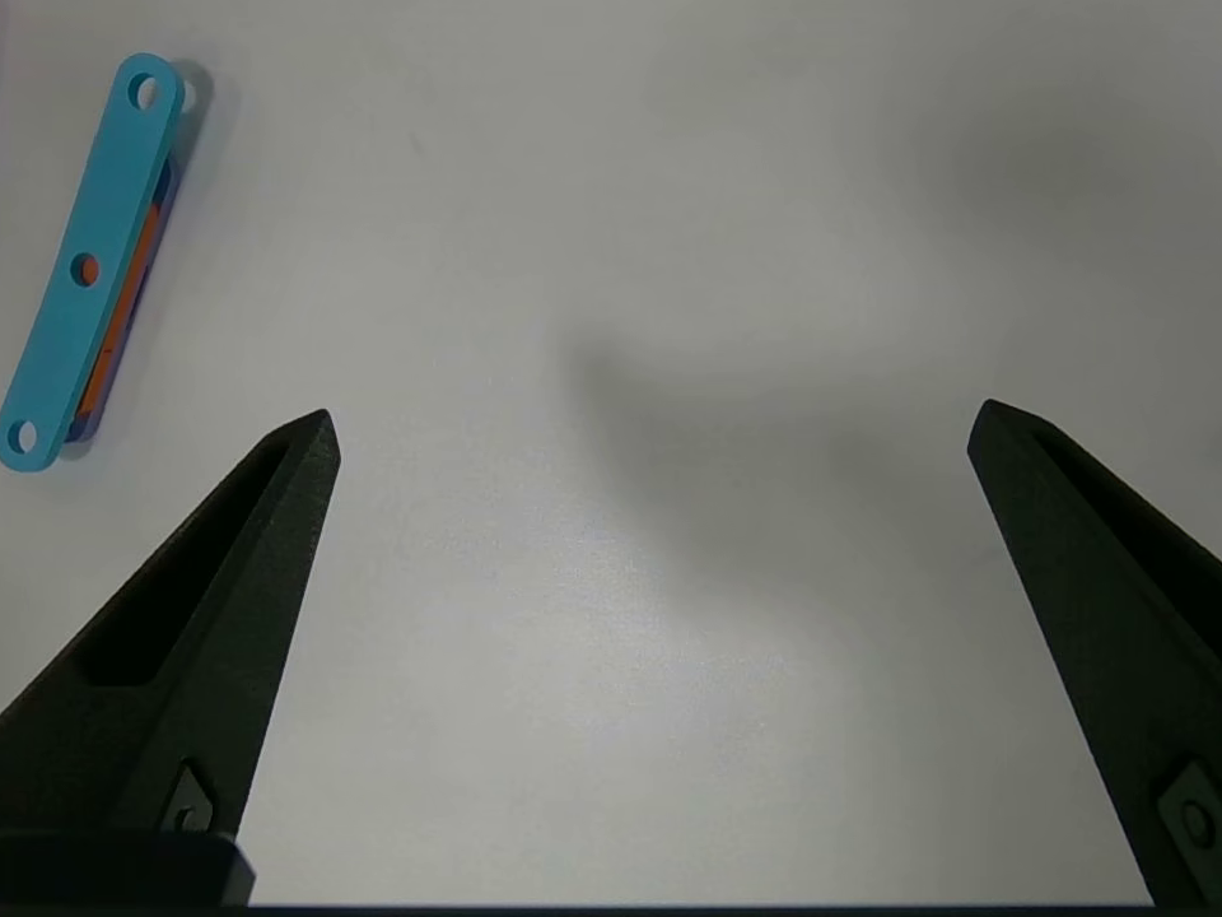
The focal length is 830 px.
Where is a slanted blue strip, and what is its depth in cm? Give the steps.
Location: (129, 154)
Opposite edges: (19, 470), (161, 59)
Span in the image = √((161 - 19)² + (470 - 59)²) = 435 px
Real span ≈ 11.7 cm
Distance from the camera = focal length · real span / span in the image = 830 · 11.7 / 435 = 22.3 cm
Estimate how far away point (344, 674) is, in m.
0.222
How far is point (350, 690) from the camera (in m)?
0.221
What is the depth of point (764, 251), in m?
0.195
